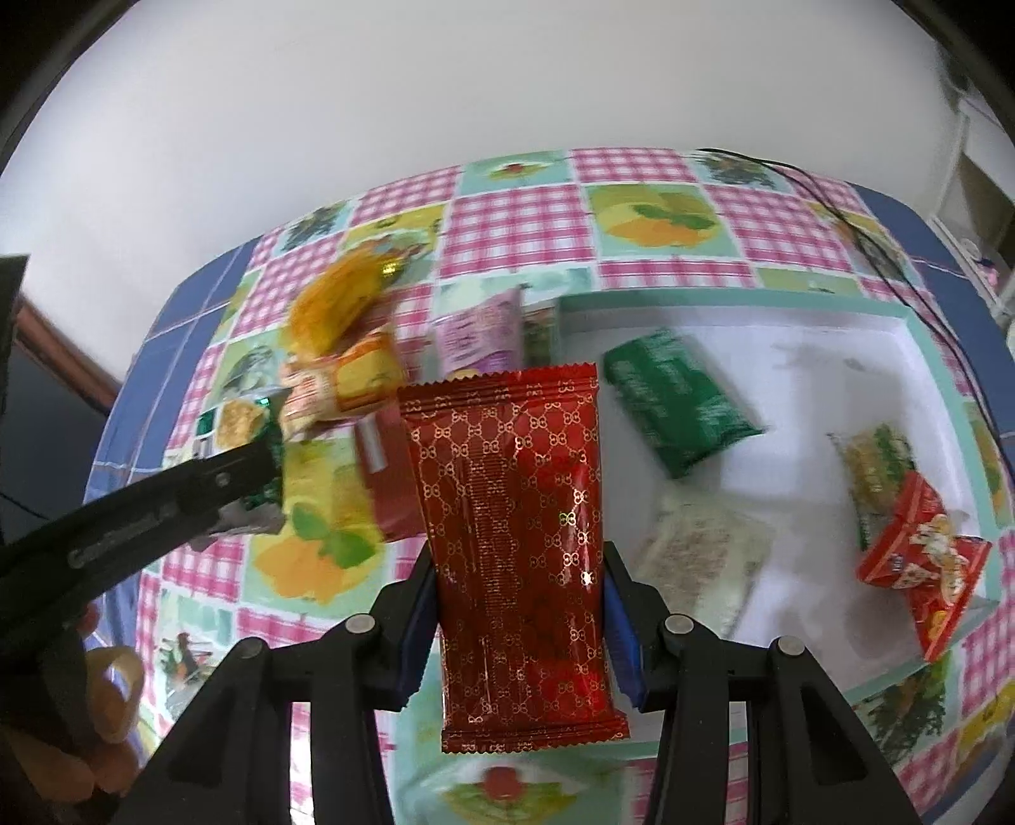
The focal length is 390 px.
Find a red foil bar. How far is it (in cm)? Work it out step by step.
Pixel: (517, 540)
Endpoints: (436, 570), (600, 551)
Size in the image = √((600 - 436)² + (570 - 551)²) = 165 px
Real size ≈ 4.5 cm
Distance from the camera = focal length × real size / size in the image = 390 × 4.5 / 165 = 10.6 cm
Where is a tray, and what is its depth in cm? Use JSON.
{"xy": [825, 330], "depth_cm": 20.3}
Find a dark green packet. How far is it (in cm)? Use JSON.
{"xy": [682, 399], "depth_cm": 17.5}
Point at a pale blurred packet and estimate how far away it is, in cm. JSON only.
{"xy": [698, 565], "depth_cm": 14.9}
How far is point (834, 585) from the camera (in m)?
0.142
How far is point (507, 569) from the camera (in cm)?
10.1
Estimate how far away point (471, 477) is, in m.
0.107
